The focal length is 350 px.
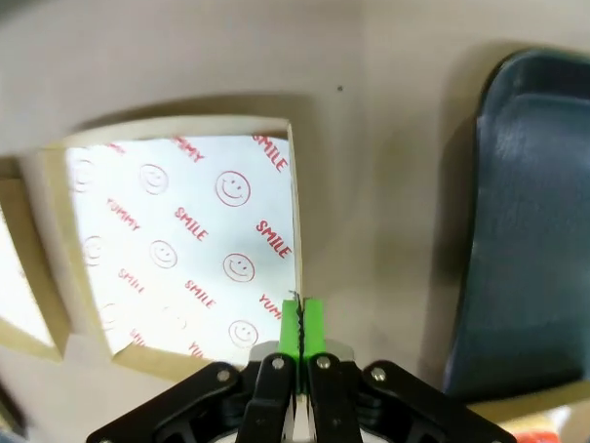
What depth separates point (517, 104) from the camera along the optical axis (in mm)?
132

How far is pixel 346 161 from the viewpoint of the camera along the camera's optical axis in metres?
0.158

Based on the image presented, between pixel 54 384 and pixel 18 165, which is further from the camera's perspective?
pixel 54 384

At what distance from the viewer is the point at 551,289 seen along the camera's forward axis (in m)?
0.164

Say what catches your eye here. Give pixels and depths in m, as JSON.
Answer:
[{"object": "empty lined box", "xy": [178, 241], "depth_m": 0.183}]

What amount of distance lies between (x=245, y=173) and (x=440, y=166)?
0.297 ft

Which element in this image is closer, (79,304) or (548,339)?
(548,339)

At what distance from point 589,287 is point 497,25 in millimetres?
161

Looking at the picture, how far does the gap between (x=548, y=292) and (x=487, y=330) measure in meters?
0.044

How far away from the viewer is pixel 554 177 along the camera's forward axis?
141 mm

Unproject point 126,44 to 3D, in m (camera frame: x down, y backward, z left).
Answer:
(-0.088, -0.146, 0.084)

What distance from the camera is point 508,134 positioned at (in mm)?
138

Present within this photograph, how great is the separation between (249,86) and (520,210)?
5.61 inches

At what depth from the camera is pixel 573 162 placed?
0.137m

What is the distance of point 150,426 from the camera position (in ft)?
0.236

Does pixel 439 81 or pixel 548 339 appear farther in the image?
pixel 548 339

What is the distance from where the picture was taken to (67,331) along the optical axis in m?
0.223

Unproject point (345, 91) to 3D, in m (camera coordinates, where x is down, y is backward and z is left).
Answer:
(-0.056, -0.145, -0.022)
